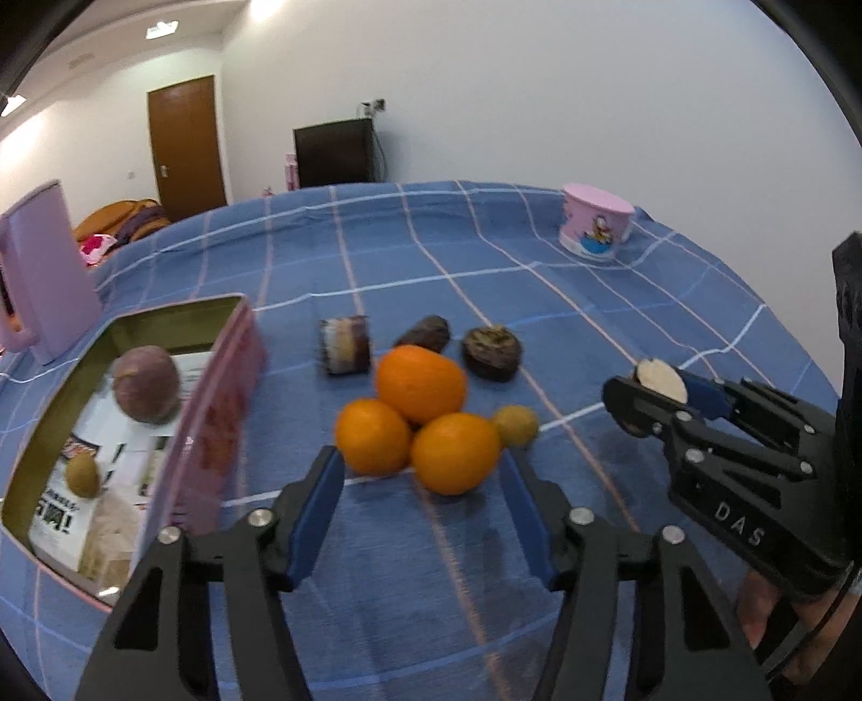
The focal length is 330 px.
Based on the photo, is the wrinkled dark fruit seen at 492,351 too wide to grip with fingers that open to 2 cm?
yes
Is the wrinkled dark fruit seen at 492,351 supposed to come closer to the camera or go farther from the camera to get to the blue checked cloth seen at 420,599?
closer
The direction from the wrinkled dark fruit seen at 492,351 to the blue checked cloth seen at 420,599 in the image: down or up?
down
